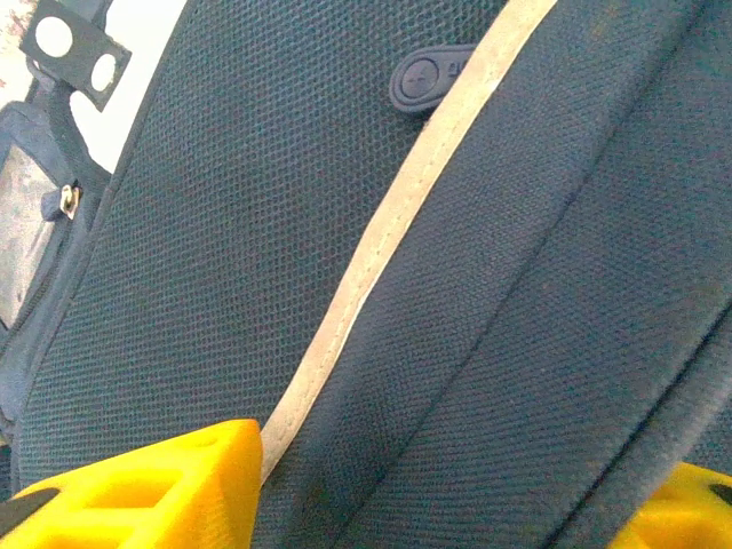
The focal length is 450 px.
What's the camera's distance to pixel (x=77, y=504)? Roughly is fine. Answer in a sentence. -> Measured from the camera, pixel (x=77, y=504) is 6 centimetres away.
If I drew a straight line from pixel (x=140, y=515) to pixel (x=77, y=504), how long would it be? Roughly is fine. Answer in a sentence. -> Measured point to point, pixel (x=140, y=515) and pixel (x=77, y=504) are 1 centimetre apart.
Give me the range from the camera to pixel (x=97, y=493). Roughly is fine. Answer in a sentence. -> Looking through the camera, pixel (x=97, y=493) is about 6 centimetres away.
Could you estimate how far pixel (x=199, y=488) is from the camera? Roughly is fine. Answer in a sentence. -> Pixel (x=199, y=488) sits 7 centimetres from the camera.
How far does pixel (x=625, y=479) sit from pixel (x=141, y=487)? Roughly is fine. Answer in a sentence. -> Measured point to point, pixel (x=141, y=487) and pixel (x=625, y=479) are 7 centimetres apart.
How far is pixel (x=140, y=515) from me, looking through this camera? Roughly is fine. Answer in a sentence. -> Pixel (x=140, y=515) is at a depth of 6 centimetres.
